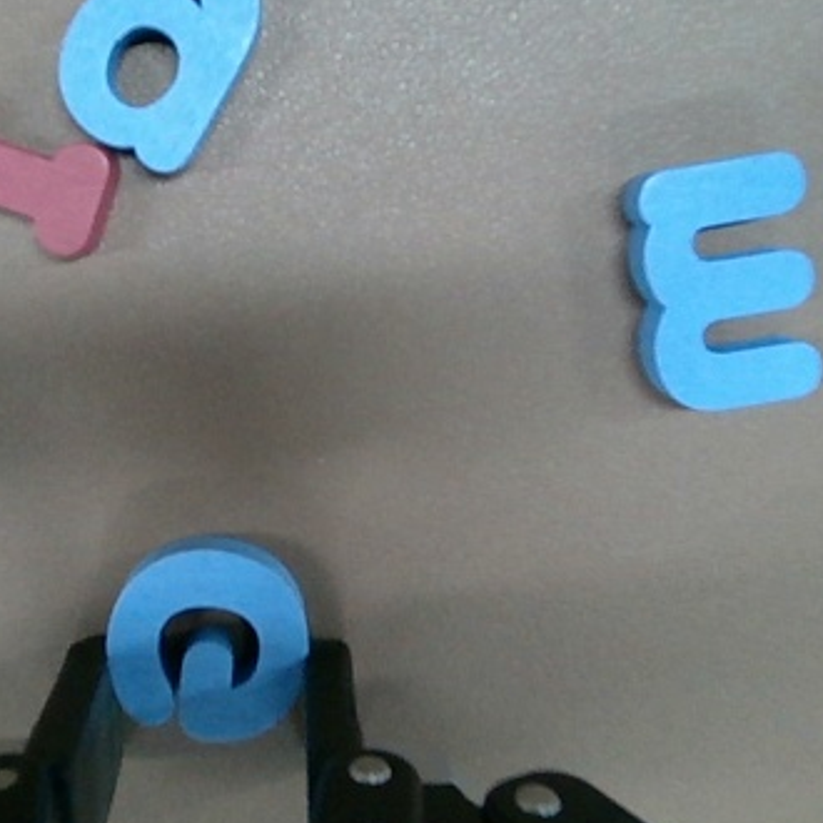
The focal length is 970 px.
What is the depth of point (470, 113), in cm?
14.3
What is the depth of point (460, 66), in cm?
14.2
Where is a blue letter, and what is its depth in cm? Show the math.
Pixel: (692, 290)
Opposite edges: (640, 291), (814, 274)
Size in the image = √((814 - 640)² + (291 - 274)²) = 175 px
Real size ≈ 2.5 cm
Depth = focal length · real size / size in the image = 970 · 2.5 / 175 = 13.9 cm
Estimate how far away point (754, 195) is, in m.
0.136
